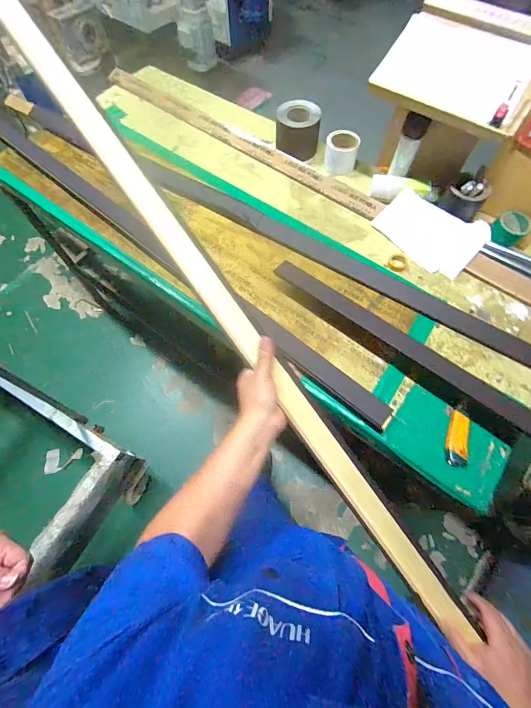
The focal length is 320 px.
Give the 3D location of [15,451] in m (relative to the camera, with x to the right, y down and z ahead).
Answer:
(-1.248, 0.488, 1.605)

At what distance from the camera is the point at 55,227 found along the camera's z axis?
1.526 meters

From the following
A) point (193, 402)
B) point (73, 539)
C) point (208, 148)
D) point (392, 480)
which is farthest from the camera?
point (193, 402)

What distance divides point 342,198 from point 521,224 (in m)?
0.517

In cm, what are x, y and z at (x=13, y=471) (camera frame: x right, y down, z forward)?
(-125.9, 58.5, 160.9)

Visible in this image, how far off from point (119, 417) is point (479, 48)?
83.33 inches

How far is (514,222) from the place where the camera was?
3.063 ft

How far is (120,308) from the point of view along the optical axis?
6.136ft

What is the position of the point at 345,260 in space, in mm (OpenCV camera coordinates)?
(232, -273, 938)

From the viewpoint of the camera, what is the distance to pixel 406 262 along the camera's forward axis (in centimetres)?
95.3

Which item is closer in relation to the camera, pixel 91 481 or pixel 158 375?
pixel 91 481

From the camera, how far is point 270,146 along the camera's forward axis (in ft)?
3.808

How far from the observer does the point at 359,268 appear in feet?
3.052

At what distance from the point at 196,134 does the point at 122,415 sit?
4.920 feet

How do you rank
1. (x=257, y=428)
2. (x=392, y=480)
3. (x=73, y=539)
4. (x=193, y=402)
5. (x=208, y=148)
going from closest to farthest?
(x=257, y=428), (x=392, y=480), (x=73, y=539), (x=208, y=148), (x=193, y=402)

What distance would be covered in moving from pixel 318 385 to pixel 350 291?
306 millimetres

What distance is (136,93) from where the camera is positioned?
1324mm

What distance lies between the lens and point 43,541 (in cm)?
91.5

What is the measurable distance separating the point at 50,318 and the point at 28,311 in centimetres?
14.3

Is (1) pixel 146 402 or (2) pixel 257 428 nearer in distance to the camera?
(2) pixel 257 428

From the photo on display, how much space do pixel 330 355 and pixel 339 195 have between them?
0.575 meters

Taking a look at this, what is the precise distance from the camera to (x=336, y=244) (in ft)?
3.104

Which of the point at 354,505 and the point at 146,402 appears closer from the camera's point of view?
the point at 354,505
